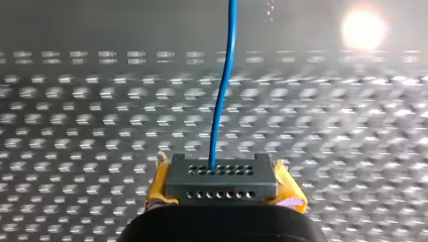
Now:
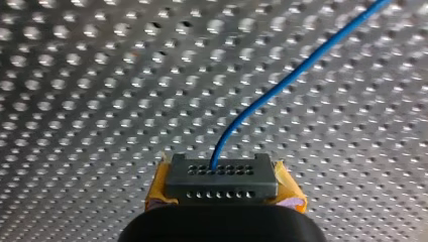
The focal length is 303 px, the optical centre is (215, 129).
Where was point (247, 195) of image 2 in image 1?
moved
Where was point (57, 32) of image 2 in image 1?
out of view
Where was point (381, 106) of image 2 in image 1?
out of view
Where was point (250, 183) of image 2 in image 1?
moved
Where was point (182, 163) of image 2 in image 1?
on the gripper
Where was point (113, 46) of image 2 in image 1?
out of view
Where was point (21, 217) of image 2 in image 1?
out of view
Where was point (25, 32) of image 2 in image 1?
out of view
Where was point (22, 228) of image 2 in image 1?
out of view
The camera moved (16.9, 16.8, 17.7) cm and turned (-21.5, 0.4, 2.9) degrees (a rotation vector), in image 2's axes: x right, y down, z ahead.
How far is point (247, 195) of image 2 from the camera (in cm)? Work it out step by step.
Same point in image 1: it moved, so can't triangulate
Depth by eye: about 11.3 cm
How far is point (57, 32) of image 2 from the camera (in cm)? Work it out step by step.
Same point in image 1: out of view, so can't triangulate
Depth by eye: about 20.1 cm
